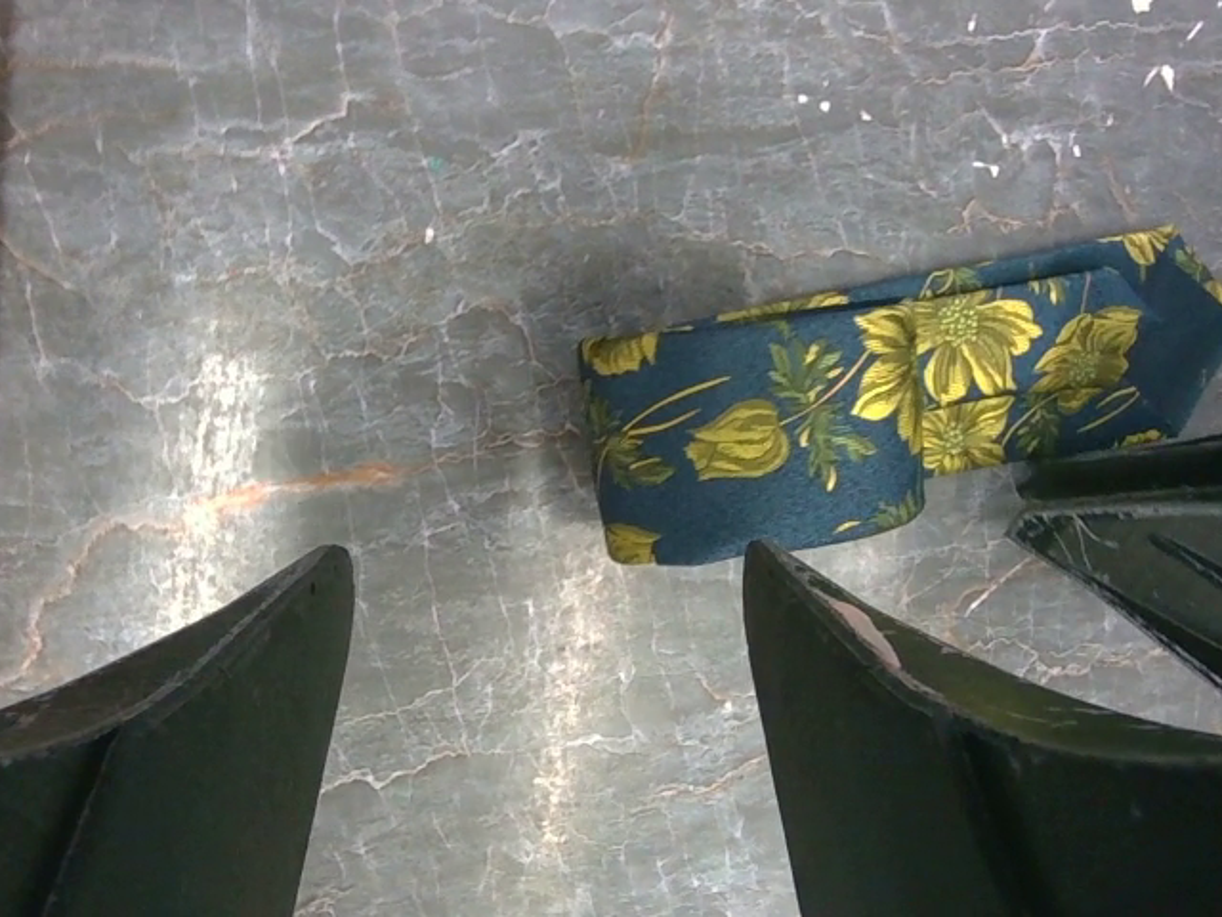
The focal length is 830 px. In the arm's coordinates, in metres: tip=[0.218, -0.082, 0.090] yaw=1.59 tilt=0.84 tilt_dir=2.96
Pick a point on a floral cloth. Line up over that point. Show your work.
Floral cloth: pixel (781, 411)
Where the gripper would land: (480, 510)
Error right in the image ~ 0.058 m
Error up in the image ~ 0.027 m
Image right, in the arm's axes = (cos(yaw), sin(yaw)) = (cos(1.59), sin(1.59)) = (-0.019, 1.000)
Image up, in the arm's axes = (-sin(yaw), cos(yaw)) = (-1.000, -0.019)
Move = error right * image right + error up * image up = 0.058 * (-0.019, 1.000) + 0.027 * (-1.000, -0.019) = (-0.028, 0.057) m
Target = tip + move = (0.218, -0.082) + (-0.028, 0.057) = (0.190, -0.025) m
Length of the move = sqrt((-0.028)**2 + 0.057**2) = 0.064 m
Lined up to begin with (within 0.02 m)? 0.064 >= 0.02, so no
